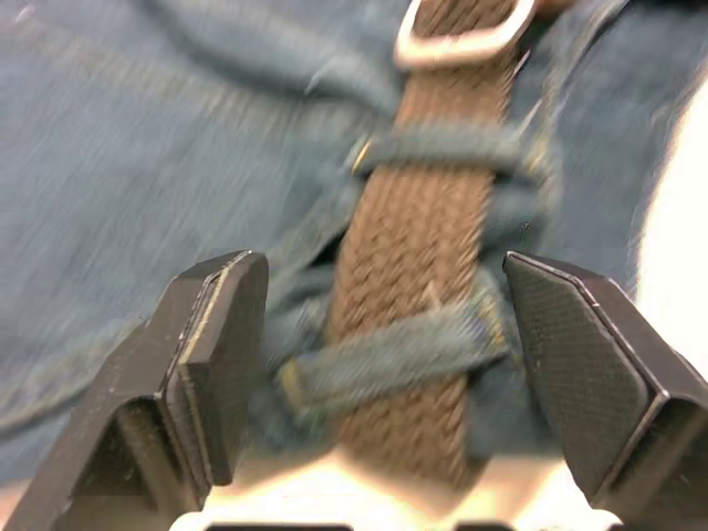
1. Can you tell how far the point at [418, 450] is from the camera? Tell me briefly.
Somewhere near 9.0 centimeters.
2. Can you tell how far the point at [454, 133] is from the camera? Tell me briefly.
Somewhere near 11.4 centimeters.
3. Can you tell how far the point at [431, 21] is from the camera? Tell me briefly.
Somewhere near 13.6 centimeters.
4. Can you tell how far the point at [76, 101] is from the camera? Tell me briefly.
Somewhere near 18.4 centimeters.
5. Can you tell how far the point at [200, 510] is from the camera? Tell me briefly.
Somewhere near 7.1 centimeters.
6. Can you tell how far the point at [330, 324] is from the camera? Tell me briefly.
Somewhere near 10.6 centimeters.
